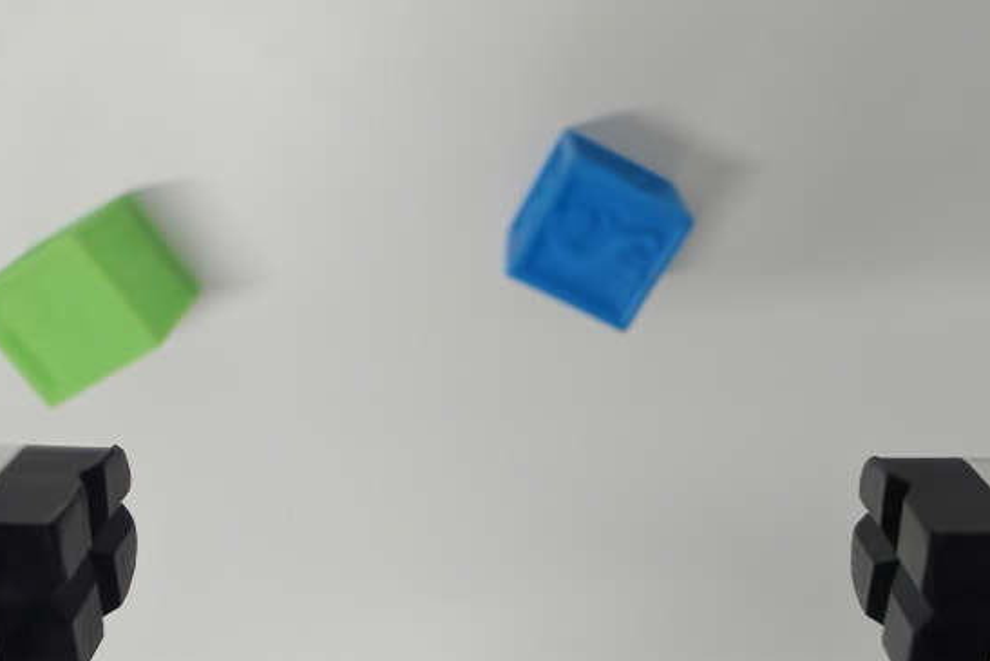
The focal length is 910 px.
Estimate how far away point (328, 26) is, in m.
0.371
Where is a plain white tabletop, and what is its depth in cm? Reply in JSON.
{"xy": [371, 15], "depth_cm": 36.9}
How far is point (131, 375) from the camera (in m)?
0.420
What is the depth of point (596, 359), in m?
0.418
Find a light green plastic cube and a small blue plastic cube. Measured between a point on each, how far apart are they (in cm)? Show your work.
Light green plastic cube: at (78, 296), depth ≈ 35.3 cm
Small blue plastic cube: at (599, 227), depth ≈ 34.7 cm
Offset across the image ≈ 20.1 cm
Depth offset = 35.3 - 34.7 = 0.6 cm
Total distance = sqrt(offset across the image^2 + depth offset^2) = sqrt(20.1^2 + 0.6^2) = 20.1 cm
